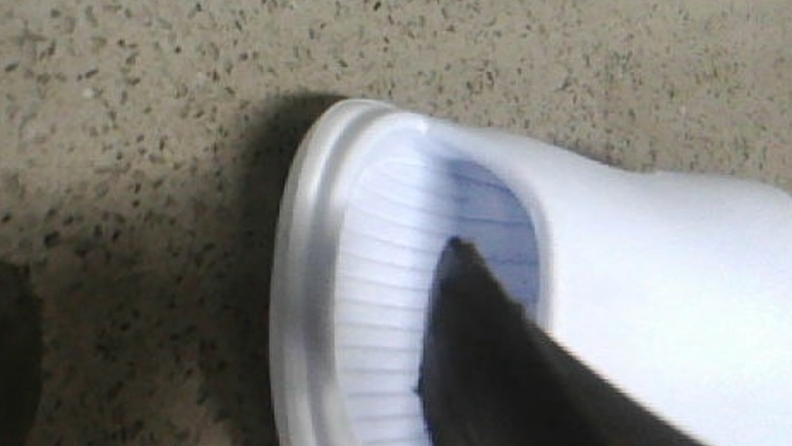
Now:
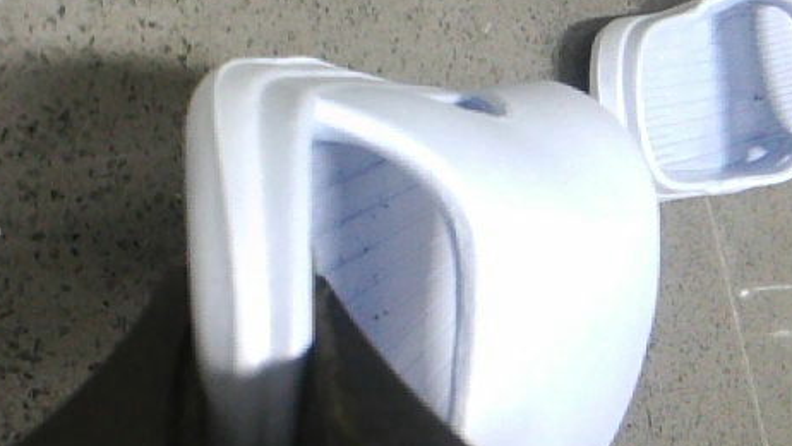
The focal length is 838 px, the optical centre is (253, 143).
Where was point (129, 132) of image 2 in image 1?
hidden
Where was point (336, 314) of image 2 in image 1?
on the gripper
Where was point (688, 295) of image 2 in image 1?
out of view
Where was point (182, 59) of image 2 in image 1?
hidden
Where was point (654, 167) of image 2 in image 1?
out of view
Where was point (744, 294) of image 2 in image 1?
out of view
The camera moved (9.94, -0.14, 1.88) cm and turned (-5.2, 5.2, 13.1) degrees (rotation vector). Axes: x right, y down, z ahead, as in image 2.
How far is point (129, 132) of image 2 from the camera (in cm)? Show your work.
Match in image 1: hidden, so can't triangulate
Depth by eye ≈ 22.1 cm
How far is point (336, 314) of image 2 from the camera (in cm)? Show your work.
Match in image 1: it moves with the camera, so can't triangulate
Depth by eye ≈ 11.0 cm
